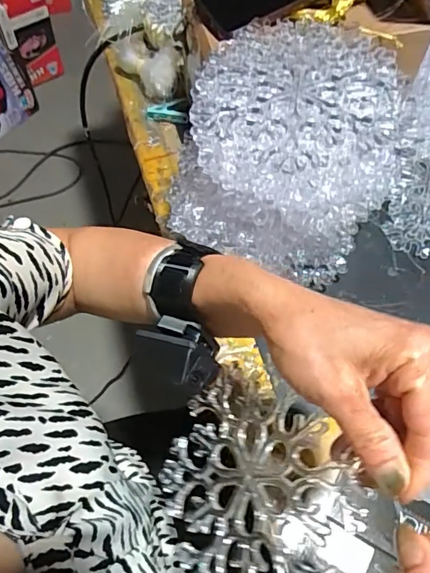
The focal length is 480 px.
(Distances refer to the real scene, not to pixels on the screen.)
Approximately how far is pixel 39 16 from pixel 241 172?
5.335 feet

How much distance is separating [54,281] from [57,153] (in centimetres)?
142.3

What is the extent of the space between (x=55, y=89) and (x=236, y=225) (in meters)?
1.744

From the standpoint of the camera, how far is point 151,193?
0.555 metres

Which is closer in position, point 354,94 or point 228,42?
point 354,94

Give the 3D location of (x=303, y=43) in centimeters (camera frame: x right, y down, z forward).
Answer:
(7.5, -20.8, 43.5)

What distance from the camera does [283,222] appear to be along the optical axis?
40.6cm

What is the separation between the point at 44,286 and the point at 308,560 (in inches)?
11.03

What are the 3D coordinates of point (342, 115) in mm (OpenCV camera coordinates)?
(96, -130, 387)

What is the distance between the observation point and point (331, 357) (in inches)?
9.16

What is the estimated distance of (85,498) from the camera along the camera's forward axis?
27.6 cm

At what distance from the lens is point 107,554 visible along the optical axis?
11.02 inches

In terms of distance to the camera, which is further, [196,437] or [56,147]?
[56,147]

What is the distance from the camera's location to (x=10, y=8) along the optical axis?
62.77 inches

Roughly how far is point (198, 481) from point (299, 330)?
0.152 meters

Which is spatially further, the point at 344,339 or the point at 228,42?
the point at 228,42

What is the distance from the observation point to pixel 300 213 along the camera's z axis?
0.398 m

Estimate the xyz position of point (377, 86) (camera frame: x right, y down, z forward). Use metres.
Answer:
(0.128, -0.159, 0.407)

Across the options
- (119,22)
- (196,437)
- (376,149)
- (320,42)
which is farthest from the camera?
(119,22)

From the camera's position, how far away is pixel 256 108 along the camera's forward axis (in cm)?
39.0

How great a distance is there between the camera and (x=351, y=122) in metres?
0.382

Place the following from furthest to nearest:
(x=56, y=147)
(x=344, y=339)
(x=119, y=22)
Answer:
1. (x=56, y=147)
2. (x=119, y=22)
3. (x=344, y=339)

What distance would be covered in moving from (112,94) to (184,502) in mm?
1486
